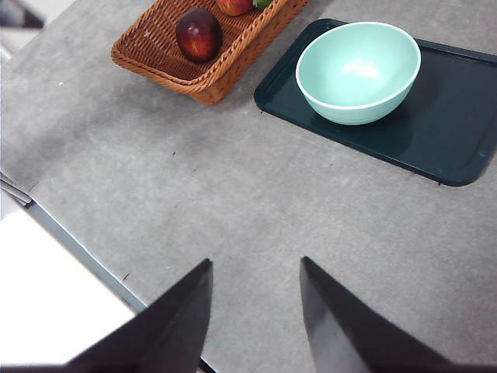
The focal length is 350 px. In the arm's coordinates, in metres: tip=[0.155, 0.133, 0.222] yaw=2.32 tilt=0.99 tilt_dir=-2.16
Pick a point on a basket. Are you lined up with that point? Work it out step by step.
Basket: at (222, 74)
Going straight down, the gripper lands at: (334, 353)
Error right in the picture ~ -0.086 m
Error up in the picture ~ 0.292 m
Picture right, in the arm's axes = (cos(yaw), sin(yaw)) = (cos(2.32), sin(2.32)) = (-0.681, 0.732)
Picture up, in the arm's axes = (-sin(yaw), cos(yaw)) = (-0.732, -0.681)
Move = error right * picture right + error up * picture up = -0.086 * (-0.681, 0.732) + 0.292 * (-0.732, -0.681) = (-0.155, -0.262) m
Goal = tip + move = (0.155, 0.133) + (-0.155, -0.262) = (0.000, -0.129) m
Distance to move = sqrt((-0.155)**2 + (-0.262)**2) = 0.304 m
Lined up (within 0.02 m)? 0.304 >= 0.02, so no
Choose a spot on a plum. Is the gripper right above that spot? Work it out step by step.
Plum: at (199, 34)
Going straight down, the gripper lands at: (334, 353)
Error right in the picture ~ -0.120 m
Error up in the picture ~ 0.372 m
Picture right, in the arm's axes = (cos(yaw), sin(yaw)) = (cos(2.32), sin(2.32)) = (-0.681, 0.732)
Picture up, in the arm's axes = (-sin(yaw), cos(yaw)) = (-0.732, -0.681)
Move = error right * picture right + error up * picture up = -0.120 * (-0.681, 0.732) + 0.372 * (-0.732, -0.681) = (-0.191, -0.341) m
Goal = tip + move = (0.155, 0.133) + (-0.191, -0.341) = (-0.036, -0.208) m
Distance to move = sqrt((-0.191)**2 + (-0.341)**2) = 0.391 m
Lined up (within 0.02 m)? 0.391 >= 0.02, so no
